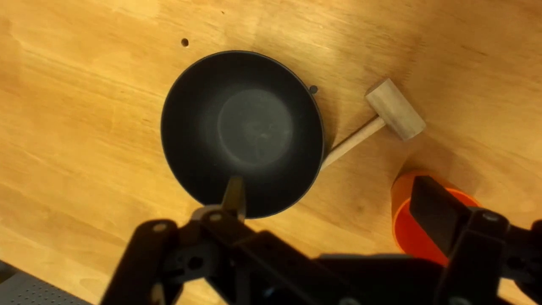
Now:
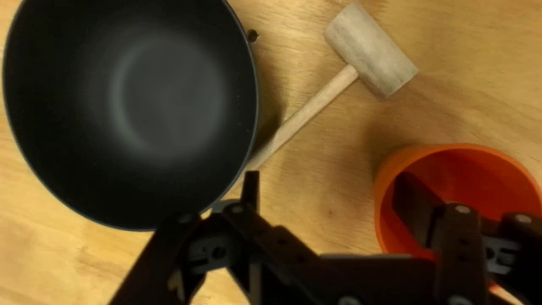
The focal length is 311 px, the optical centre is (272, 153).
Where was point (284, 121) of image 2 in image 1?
[333, 147]
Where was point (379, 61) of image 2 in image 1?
[400, 119]
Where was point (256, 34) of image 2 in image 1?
[317, 88]
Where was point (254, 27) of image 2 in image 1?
[315, 84]
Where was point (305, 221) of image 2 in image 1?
[342, 213]
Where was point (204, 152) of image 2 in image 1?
[276, 164]
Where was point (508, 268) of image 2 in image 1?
on the gripper
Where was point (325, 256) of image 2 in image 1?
on the gripper
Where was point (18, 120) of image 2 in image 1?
[168, 147]
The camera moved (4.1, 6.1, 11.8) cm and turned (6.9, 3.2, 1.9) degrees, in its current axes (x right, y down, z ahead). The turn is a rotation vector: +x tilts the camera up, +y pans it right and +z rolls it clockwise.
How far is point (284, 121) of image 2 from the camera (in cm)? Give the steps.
Same point in image 1: (333, 147)
Lens distortion: small
Without the rotation = (333, 147) rotated by (-6.9, -3.2, -1.9) degrees = (316, 183)
Parallax in y = 183 - 121 = 62 px
Pixels from centre = 183 - 153 = 30 px
Depth = (focal length · move down - pixels from centre · move ahead) / parallax = (311 · 6.1 - 30 · 11.8) / 62 = (1897.1 - 354) / 62 = 1543.1 / 62 = 24.9 cm
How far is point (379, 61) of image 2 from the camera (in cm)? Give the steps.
Same point in image 1: (400, 119)
Lens distortion: small
Without the rotation = (400, 119) rotated by (-6.9, -3.2, -1.9) degrees = (379, 153)
Parallax in y = 153 - 61 = 92 px
Pixels from centre = 153 - 153 = 0 px
Depth = (focal length · move down - pixels from centre · move ahead) / parallax = (311 · 6.1 - 0 · 11.8) / 92 = (1897.1 - 0) / 92 = 1897.1 / 92 = 20.6 cm
